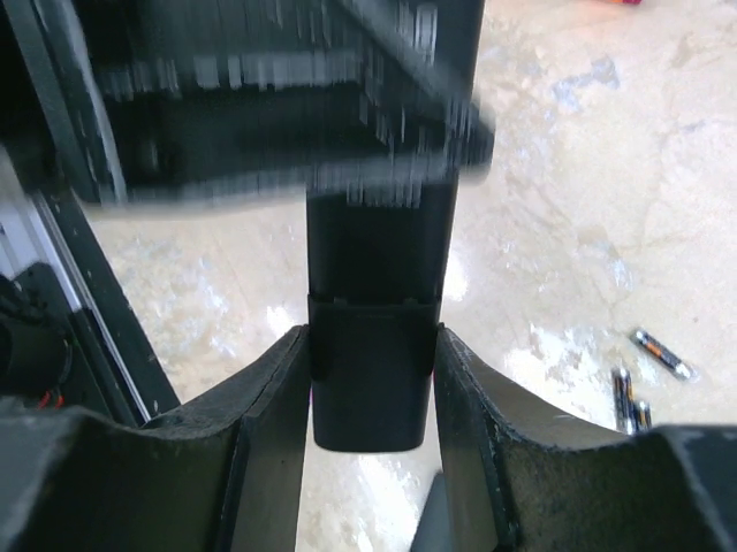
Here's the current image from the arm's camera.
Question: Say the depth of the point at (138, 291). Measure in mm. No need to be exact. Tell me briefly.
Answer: 417 mm, roughly.

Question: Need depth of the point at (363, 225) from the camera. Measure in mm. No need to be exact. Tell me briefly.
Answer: About 121 mm.

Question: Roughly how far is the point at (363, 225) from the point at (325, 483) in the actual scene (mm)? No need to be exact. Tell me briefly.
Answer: Somewhere around 280 mm.

